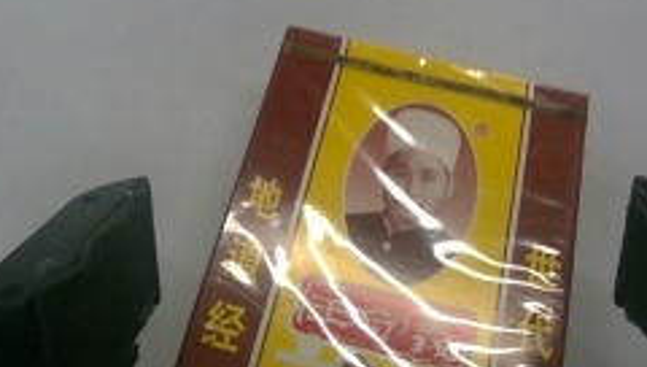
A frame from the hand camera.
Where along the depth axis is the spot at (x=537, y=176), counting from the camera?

102 millimetres

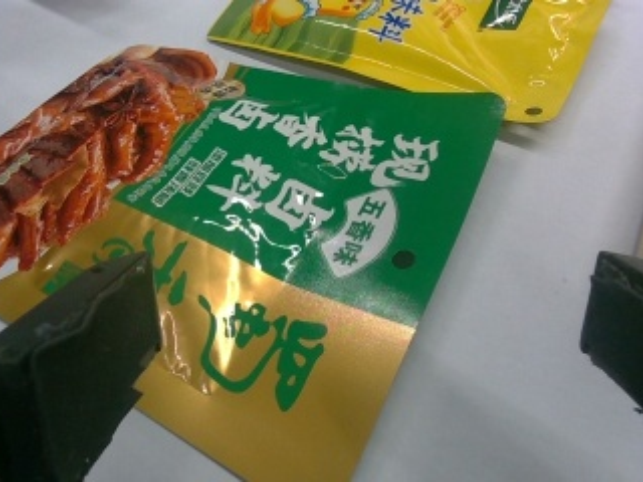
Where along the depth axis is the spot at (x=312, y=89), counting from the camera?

207 millimetres

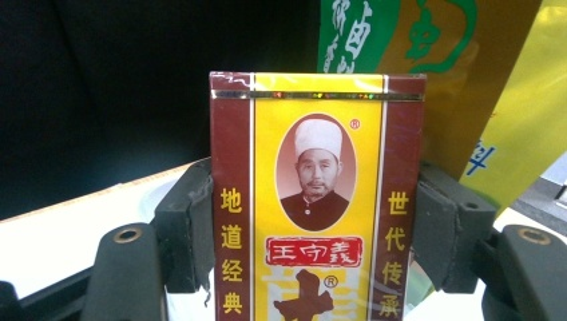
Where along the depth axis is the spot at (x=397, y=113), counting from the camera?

81 millimetres

